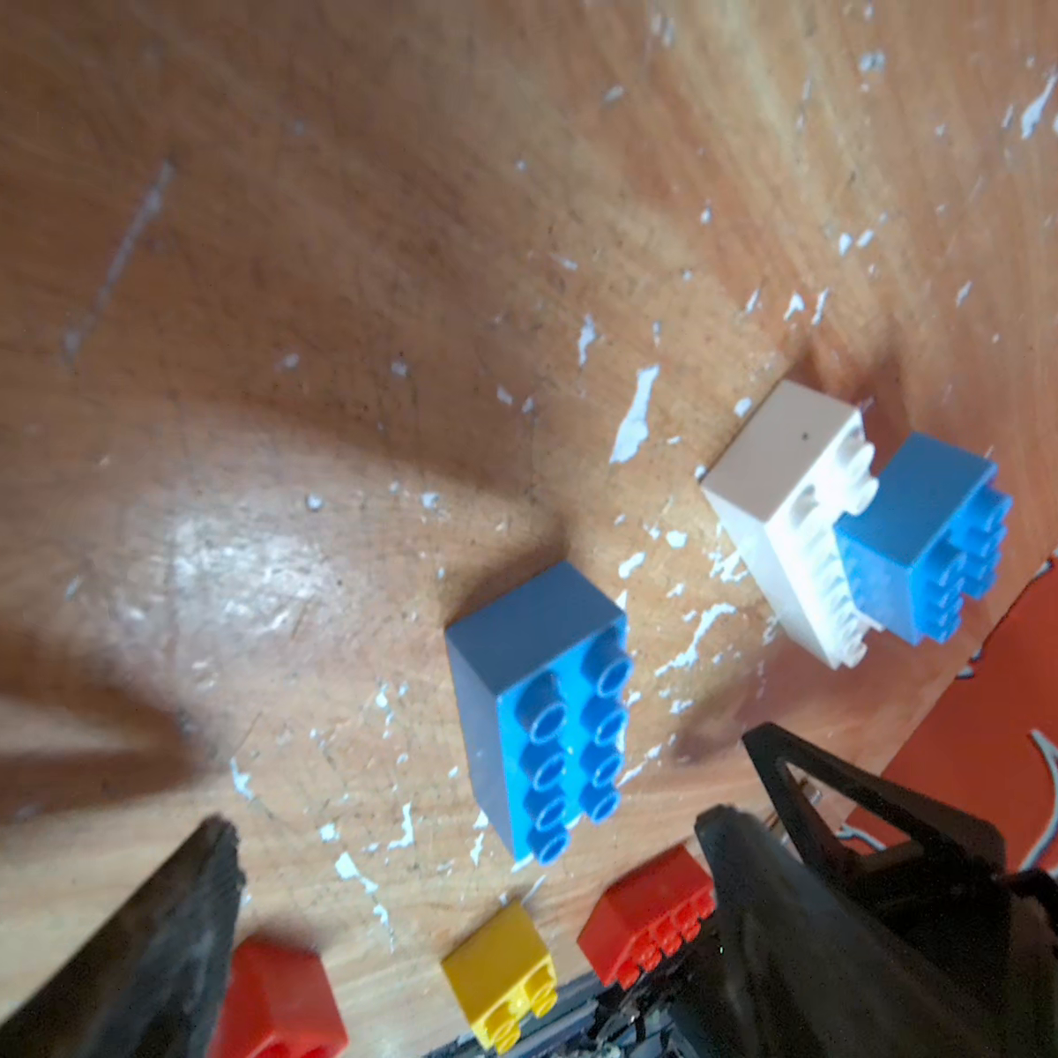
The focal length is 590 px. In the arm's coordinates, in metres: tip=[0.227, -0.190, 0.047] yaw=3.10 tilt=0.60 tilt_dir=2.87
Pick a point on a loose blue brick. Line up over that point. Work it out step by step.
Loose blue brick: pixel (553, 706)
Spot straight below the gripper: (368, 710)
Error right in the picture ≈ 0.027 m
Error up in the picture ≈ 0.007 m
Picture right, in the arm's axes = (cos(yaw), sin(yaw)) = (cos(3.10), sin(3.10)) = (-0.999, 0.042)
Picture up, in the arm's axes = (-sin(yaw), cos(yaw)) = (-0.042, -0.999)
Move = error right · picture right + error up · picture up = 0.027 · (-0.999, 0.042) + 0.007 · (-0.042, -0.999) = (-0.027, -0.006) m
New position = tip + move = (0.227, -0.190) + (-0.027, -0.006) = (0.200, -0.196) m
Length of the move = √((-0.027)² + (-0.006)²) = 0.028 m
Already lined up (within 0.02 m)? 0.028 ≥ 0.02, so no
